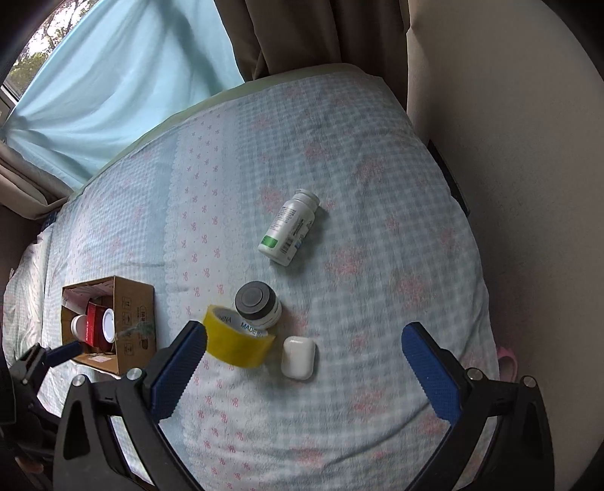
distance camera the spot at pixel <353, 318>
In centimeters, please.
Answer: 29.5 centimetres
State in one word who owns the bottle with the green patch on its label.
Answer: Unknown
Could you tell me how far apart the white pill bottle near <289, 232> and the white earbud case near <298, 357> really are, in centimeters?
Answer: 16.4 centimetres
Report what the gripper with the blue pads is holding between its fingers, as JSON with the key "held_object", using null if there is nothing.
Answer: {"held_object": null}
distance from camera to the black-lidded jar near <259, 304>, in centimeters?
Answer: 28.0 centimetres
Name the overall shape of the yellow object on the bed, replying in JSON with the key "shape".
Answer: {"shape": "ring"}
